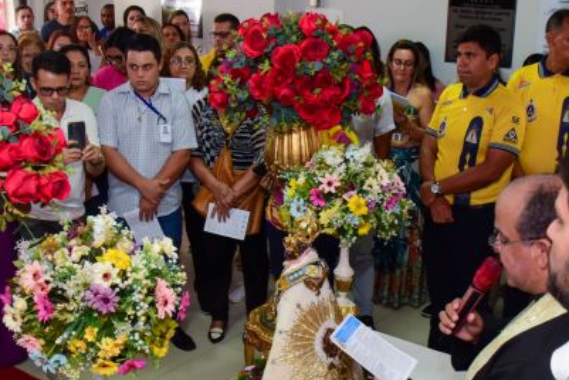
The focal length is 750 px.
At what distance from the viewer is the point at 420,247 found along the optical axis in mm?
4387

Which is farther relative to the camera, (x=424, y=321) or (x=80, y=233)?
(x=424, y=321)

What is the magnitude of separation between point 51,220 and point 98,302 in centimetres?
182

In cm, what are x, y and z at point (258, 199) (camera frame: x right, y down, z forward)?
(-12, 5, 370)

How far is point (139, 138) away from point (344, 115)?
1.25 m

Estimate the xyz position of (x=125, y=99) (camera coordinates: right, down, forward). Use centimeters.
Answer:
(-74, -42, 356)

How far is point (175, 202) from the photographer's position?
3.77 m

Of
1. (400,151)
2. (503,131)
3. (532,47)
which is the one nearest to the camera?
(503,131)

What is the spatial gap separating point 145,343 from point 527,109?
2642 millimetres

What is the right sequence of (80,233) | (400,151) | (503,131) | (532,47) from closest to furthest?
(80,233)
(503,131)
(400,151)
(532,47)

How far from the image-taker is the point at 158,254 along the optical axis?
1865 mm

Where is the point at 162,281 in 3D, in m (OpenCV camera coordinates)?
(-0.29, 0.22, 1.80)

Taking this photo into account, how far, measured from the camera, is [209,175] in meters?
3.65

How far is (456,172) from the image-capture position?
355 cm

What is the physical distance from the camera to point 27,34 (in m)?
5.26

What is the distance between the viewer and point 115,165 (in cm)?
356

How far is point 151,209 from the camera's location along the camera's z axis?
143 inches

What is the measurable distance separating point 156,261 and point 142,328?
0.54ft

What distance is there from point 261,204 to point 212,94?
1083mm

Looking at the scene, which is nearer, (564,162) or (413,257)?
(564,162)

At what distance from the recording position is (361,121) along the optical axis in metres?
3.56

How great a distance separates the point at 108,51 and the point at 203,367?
252 centimetres
